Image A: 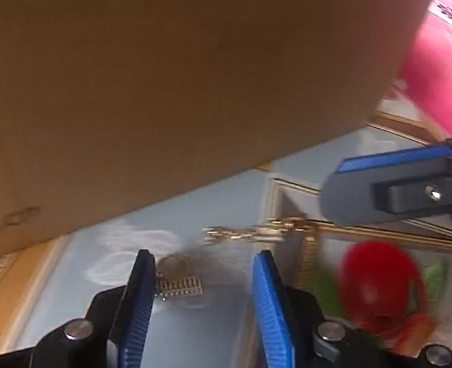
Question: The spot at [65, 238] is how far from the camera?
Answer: Approximately 12.9 cm.

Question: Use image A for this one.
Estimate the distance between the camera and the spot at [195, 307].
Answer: Approximately 12.4 cm.

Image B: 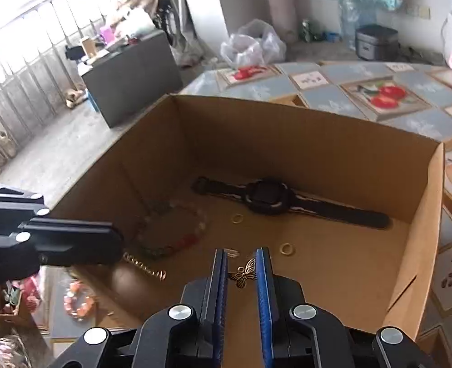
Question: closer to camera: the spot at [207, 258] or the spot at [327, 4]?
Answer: The spot at [207, 258].

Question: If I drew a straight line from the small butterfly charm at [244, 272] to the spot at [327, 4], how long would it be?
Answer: Approximately 211.9 cm.

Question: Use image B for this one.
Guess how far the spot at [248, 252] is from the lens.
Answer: Approximately 27.9 cm.

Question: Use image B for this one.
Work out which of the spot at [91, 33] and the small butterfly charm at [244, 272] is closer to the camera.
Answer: The small butterfly charm at [244, 272].

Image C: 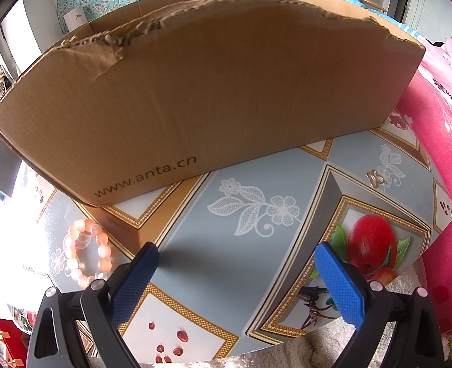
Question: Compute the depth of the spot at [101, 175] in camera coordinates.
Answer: Approximately 9.9 cm.

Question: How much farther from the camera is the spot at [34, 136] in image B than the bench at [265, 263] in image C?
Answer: 200.2 cm.

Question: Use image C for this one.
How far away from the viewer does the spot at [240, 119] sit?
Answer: Approximately 10.2 cm.

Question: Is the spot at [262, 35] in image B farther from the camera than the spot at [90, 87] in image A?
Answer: Yes.

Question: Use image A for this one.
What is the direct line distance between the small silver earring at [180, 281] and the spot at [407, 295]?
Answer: Approximately 10.4 cm.

